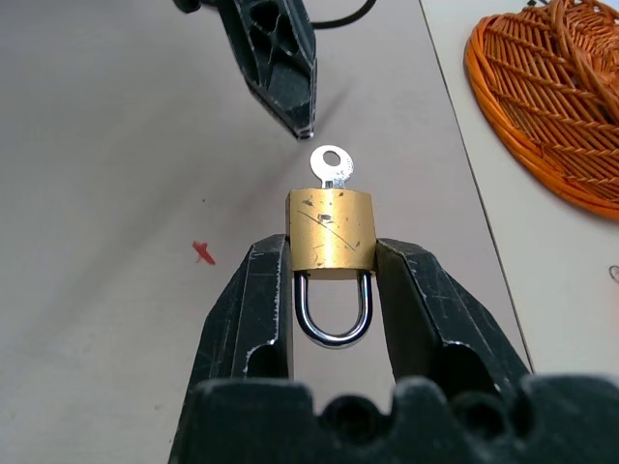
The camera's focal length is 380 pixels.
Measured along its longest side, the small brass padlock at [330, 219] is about 2.5 inches.
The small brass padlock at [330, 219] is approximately 0.9 inches in width.
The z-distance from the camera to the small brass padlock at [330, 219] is 4.1 inches.
